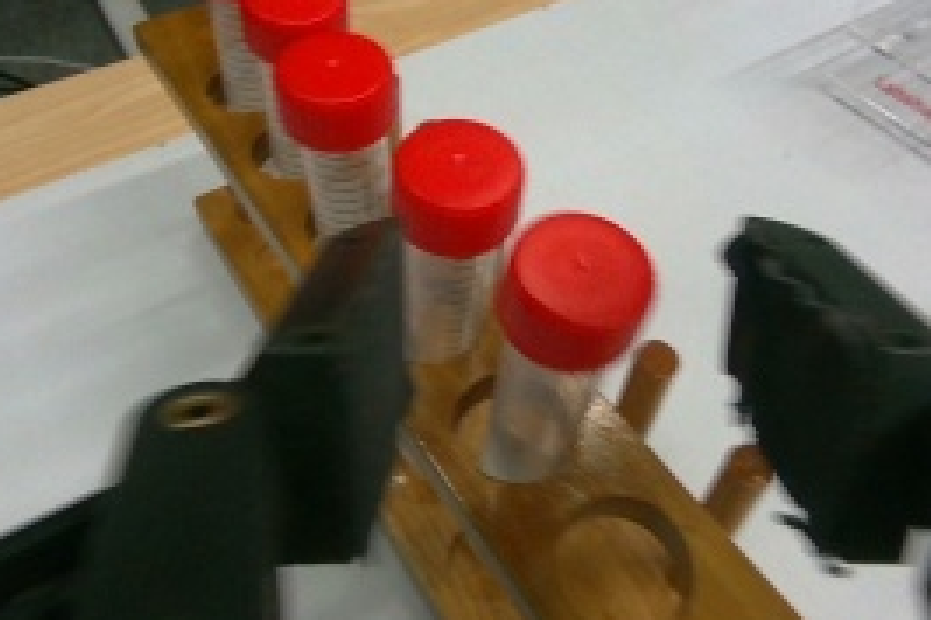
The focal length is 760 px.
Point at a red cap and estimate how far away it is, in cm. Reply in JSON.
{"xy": [579, 278], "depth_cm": 8.6}
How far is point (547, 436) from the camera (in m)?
0.121
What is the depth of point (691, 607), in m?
0.119
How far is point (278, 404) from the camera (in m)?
0.074
